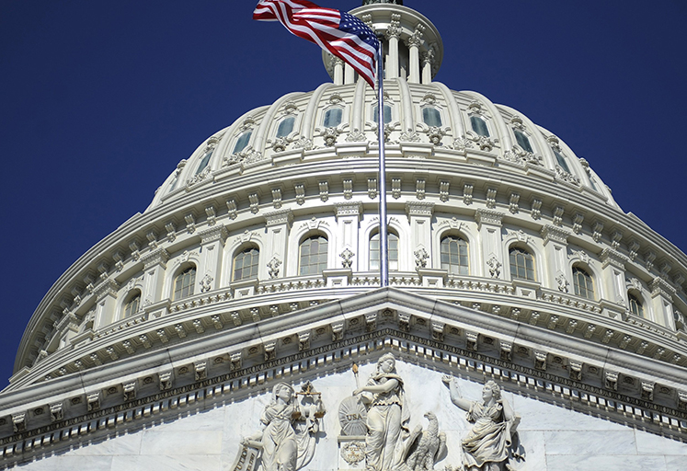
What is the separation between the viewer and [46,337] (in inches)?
2453

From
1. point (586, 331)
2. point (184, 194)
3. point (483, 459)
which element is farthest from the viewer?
point (184, 194)

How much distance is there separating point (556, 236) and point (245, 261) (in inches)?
520

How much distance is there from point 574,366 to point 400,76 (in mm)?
48445

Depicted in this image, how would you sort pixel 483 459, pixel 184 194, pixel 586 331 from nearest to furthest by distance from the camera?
pixel 483 459
pixel 586 331
pixel 184 194

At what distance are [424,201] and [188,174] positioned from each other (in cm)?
1482

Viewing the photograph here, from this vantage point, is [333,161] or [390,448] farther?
[333,161]

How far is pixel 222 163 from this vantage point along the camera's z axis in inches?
2472

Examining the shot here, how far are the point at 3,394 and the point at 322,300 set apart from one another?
78.6ft

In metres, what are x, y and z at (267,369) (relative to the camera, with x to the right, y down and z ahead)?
(-1.53, 2.69, 26.81)

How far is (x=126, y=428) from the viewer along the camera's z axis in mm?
26174

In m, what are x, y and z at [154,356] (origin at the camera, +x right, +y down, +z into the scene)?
(-3.72, 2.39, 26.40)

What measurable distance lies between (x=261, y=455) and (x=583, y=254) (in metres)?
33.9

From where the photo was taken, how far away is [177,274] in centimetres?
5690

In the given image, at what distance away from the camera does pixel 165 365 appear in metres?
26.4

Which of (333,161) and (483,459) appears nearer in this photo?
(483,459)

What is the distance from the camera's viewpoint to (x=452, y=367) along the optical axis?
26.8m

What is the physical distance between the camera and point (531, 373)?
26.6m

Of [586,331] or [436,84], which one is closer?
[586,331]

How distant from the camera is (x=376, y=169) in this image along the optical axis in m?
55.7

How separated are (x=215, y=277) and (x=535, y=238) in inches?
535

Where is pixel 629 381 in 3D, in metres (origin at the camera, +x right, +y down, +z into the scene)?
(5.69, 2.90, 26.40)

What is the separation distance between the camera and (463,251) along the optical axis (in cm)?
5457
